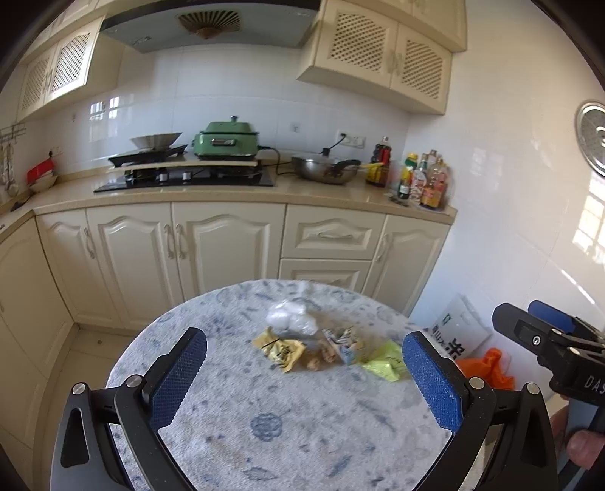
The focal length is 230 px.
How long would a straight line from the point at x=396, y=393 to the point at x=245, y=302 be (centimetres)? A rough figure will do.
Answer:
About 31 cm.
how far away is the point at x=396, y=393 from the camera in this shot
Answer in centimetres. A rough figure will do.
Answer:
About 30 cm.
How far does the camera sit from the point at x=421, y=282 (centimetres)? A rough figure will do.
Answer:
About 119 cm.
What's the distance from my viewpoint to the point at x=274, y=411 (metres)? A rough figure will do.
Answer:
About 0.26 m.
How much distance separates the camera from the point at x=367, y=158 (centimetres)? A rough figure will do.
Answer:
About 131 cm.
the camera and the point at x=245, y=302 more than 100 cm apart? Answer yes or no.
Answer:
No.
